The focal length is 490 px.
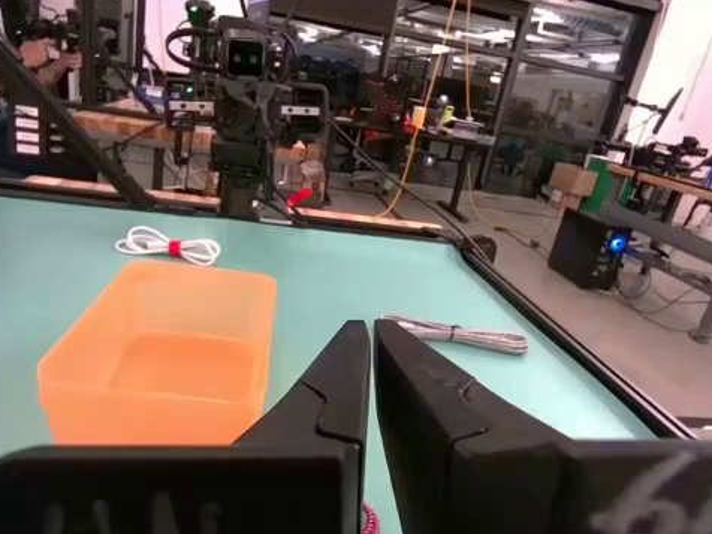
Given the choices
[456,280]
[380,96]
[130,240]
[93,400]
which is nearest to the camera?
[93,400]

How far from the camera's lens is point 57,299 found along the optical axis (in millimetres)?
433

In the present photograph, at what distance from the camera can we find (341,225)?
77.9 centimetres

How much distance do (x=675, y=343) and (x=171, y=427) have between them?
2946 millimetres

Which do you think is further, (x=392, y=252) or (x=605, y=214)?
(x=605, y=214)

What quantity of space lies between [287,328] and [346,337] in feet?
1.237

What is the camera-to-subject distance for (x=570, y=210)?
3.319 m

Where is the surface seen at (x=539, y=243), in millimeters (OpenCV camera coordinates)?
(1436, -189, 3869)

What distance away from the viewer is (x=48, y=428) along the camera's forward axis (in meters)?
0.292

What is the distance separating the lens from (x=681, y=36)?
3879mm

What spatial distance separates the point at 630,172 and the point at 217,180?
3322 millimetres

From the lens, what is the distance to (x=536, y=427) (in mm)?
64

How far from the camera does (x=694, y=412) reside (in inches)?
78.66

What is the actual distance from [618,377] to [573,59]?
503.3 cm

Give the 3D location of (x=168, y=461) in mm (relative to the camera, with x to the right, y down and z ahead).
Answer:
(-14, 14, 34)

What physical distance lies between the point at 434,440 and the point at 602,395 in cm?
45.0

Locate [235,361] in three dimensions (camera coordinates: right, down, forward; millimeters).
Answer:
(-99, 77, 391)

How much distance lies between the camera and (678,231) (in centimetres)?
294.5

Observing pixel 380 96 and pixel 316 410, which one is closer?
pixel 316 410

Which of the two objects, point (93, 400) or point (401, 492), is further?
point (93, 400)

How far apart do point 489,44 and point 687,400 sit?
349.0 centimetres

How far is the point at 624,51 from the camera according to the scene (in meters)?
4.720

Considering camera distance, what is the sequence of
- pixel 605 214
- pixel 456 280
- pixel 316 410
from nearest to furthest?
1. pixel 316 410
2. pixel 456 280
3. pixel 605 214
